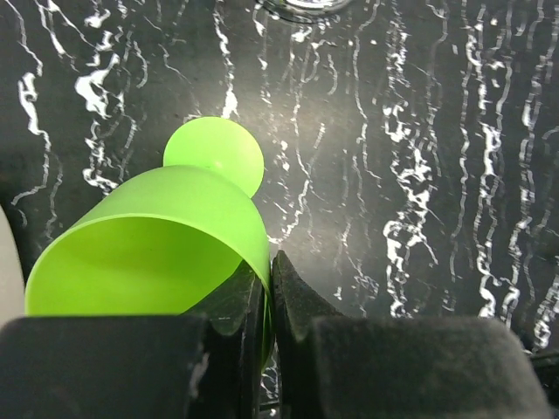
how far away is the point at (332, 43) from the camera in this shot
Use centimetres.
The camera is 35.2cm from the point at (332, 43).
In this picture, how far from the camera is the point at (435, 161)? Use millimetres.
Estimated at 403mm.
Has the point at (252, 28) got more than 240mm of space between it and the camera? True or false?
True
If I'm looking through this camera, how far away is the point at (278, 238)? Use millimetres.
About 375mm from the camera.
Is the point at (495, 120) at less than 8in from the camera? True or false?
False
